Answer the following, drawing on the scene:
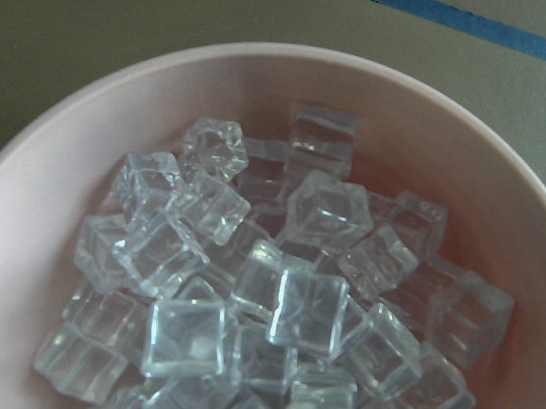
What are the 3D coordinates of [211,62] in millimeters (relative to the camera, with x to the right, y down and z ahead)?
(-18, -41, 134)

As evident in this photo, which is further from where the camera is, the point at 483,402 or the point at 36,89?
the point at 36,89

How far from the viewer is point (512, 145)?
227 mm

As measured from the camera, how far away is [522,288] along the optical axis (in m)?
0.16

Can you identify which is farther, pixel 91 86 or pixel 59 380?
pixel 59 380

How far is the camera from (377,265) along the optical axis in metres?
0.17

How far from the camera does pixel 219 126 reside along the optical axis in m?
0.17

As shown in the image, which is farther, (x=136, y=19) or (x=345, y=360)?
(x=136, y=19)

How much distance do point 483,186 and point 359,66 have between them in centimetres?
5.6

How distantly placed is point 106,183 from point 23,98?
0.09 m

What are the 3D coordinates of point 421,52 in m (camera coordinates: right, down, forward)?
(0.072, -0.074, 0.227)

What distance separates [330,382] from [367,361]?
0.02m

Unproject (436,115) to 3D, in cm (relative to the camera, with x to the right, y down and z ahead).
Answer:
(4.7, -2.6, 13.5)

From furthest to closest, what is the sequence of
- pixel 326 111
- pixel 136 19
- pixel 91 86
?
pixel 136 19
pixel 326 111
pixel 91 86

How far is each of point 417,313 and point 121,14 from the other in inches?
7.62

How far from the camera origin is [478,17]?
8.91 inches

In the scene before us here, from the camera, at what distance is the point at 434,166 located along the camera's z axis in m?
0.16

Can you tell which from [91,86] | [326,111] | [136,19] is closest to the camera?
[91,86]

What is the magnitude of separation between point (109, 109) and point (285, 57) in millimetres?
55

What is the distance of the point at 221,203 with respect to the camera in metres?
0.17

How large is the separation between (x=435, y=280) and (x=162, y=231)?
10.3cm

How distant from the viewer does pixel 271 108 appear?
167mm

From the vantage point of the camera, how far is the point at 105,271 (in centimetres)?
17.7
